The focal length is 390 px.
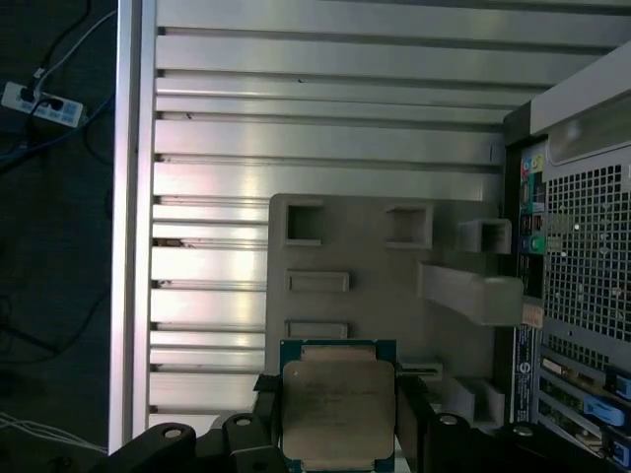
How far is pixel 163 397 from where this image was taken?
1.194 feet

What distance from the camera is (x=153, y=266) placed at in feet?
1.184

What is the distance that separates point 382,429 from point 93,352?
4.093 ft

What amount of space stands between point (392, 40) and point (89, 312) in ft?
3.774

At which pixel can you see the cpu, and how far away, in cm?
(337, 408), 14.0 cm

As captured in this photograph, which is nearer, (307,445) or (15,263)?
(307,445)

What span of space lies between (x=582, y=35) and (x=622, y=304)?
277 mm

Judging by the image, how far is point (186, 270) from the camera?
14.26 inches

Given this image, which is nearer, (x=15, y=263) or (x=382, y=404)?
(x=382, y=404)

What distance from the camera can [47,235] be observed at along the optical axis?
113.6 centimetres

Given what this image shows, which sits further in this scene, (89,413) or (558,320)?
(89,413)

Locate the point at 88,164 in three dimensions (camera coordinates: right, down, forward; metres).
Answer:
(-0.665, -0.226, 1.131)

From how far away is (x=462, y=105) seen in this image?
370mm

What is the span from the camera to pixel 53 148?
1.125 m

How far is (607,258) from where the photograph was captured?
0.250 metres

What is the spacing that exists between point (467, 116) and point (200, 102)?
9.88 inches

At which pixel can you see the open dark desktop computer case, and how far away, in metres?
(592, 247), 0.263 metres

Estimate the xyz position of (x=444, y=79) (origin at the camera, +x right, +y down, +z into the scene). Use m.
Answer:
(0.122, -0.153, 0.366)

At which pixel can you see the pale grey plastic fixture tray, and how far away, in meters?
[394,297], 0.361 meters

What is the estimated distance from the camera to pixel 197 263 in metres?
0.362

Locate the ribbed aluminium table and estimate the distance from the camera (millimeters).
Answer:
(325, 109), 363 millimeters
